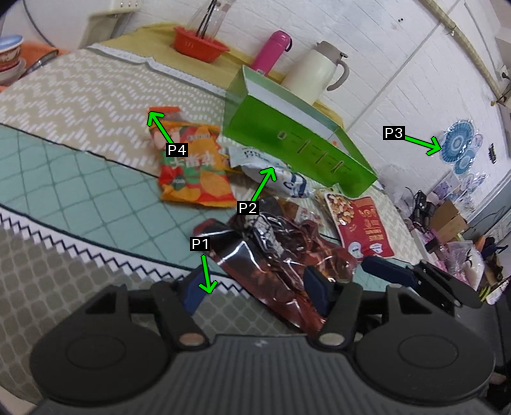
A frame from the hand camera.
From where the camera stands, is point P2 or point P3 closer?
Point P2
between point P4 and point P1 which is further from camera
Point P4
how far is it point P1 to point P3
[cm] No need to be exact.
About 141 centimetres
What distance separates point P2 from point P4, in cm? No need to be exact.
About 16 centimetres
